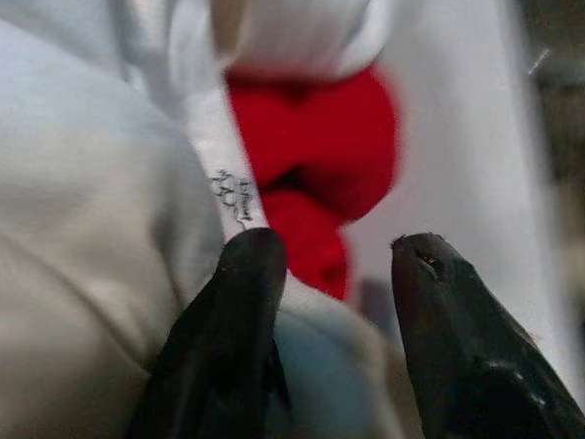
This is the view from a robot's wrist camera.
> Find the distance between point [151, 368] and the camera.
Roughly 62 millimetres
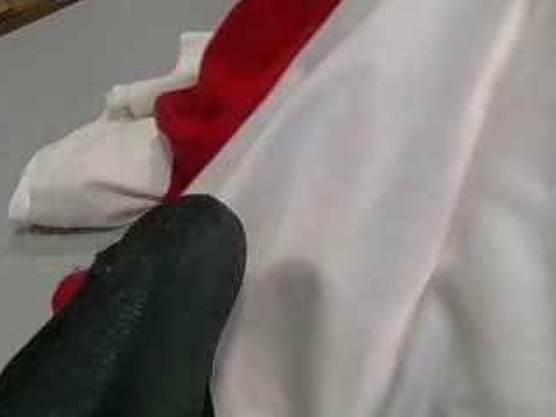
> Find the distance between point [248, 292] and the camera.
Roughly 106 millimetres
